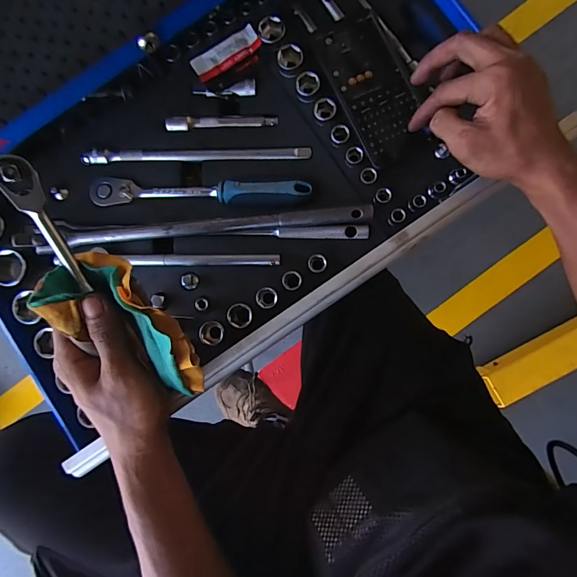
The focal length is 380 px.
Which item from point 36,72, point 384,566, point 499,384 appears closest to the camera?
point 384,566

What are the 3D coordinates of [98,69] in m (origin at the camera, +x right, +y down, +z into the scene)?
(-0.186, -0.215, 0.368)

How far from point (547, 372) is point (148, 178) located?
3.743 ft

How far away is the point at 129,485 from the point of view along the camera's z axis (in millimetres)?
310

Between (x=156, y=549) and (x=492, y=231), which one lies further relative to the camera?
(x=492, y=231)

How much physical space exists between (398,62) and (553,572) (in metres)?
0.45

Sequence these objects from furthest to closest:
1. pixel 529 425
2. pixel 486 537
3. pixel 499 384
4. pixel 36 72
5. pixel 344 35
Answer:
pixel 529 425, pixel 499 384, pixel 344 35, pixel 36 72, pixel 486 537

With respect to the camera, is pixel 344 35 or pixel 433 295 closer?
pixel 344 35

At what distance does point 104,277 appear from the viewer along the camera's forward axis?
0.30m

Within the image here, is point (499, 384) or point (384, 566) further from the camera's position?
point (499, 384)

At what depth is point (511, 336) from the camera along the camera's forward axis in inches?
46.26

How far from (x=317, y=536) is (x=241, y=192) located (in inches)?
13.99

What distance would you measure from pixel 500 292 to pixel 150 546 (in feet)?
3.83

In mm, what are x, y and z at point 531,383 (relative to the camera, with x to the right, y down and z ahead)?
(694, 271, 1075)

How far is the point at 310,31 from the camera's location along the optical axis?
41.6cm

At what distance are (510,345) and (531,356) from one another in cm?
11.4

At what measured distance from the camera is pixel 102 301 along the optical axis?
300 millimetres

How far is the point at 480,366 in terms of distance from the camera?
3.795 ft

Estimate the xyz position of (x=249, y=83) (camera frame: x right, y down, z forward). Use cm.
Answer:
(-4.3, -23.0, 42.0)

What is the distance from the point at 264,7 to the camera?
423 millimetres

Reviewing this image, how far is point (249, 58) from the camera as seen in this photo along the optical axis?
0.42m

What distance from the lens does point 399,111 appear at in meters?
0.40

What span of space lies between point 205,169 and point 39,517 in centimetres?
40.2
